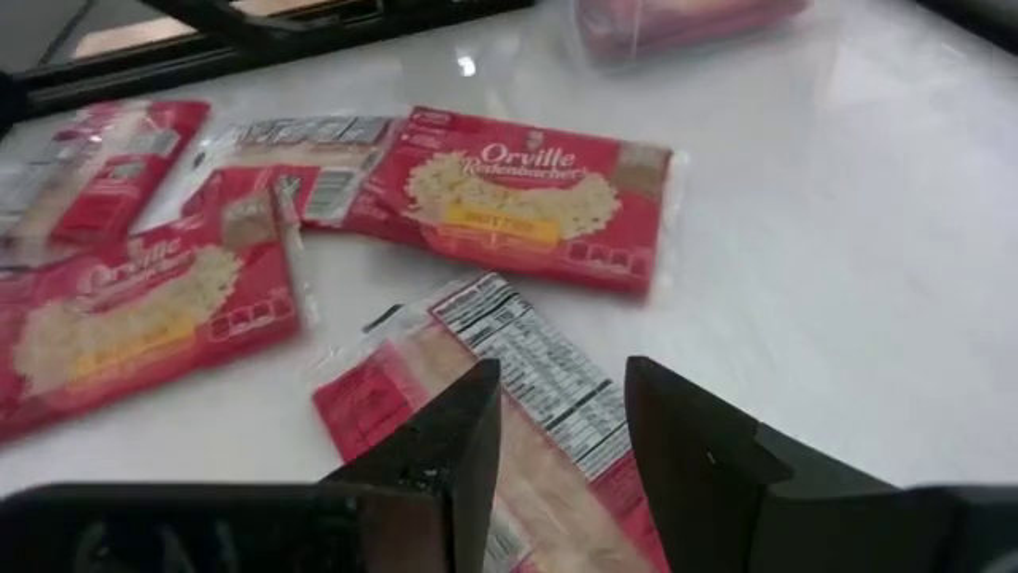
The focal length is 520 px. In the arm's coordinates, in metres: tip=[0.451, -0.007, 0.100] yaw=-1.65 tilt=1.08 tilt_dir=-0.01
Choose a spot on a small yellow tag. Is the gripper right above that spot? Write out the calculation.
Small yellow tag: at (535, 229)
Where the gripper would land: (578, 502)
Gap right in the image ~ -0.010 m
Gap up in the image ~ 0.130 m
Image right, in the arm's axes = (cos(yaw), sin(yaw)) = (cos(-1.65), sin(-1.65)) = (-0.079, -0.997)
Image up, in the arm's axes = (-sin(yaw), cos(yaw)) = (0.997, -0.079)
Move = gap right * image right + gap up * image up = -0.010 * (-0.079, -0.997) + 0.130 * (0.997, -0.079) = (0.130, 0.000) m
Target = tip + move = (0.451, -0.007) + (0.130, 0.000) = (0.581, -0.007) m
Distance to move = sqrt(0.130**2 + 0.000**2) = 0.130 m
Lined up (within 0.02 m)? 0.130 >= 0.02, so no
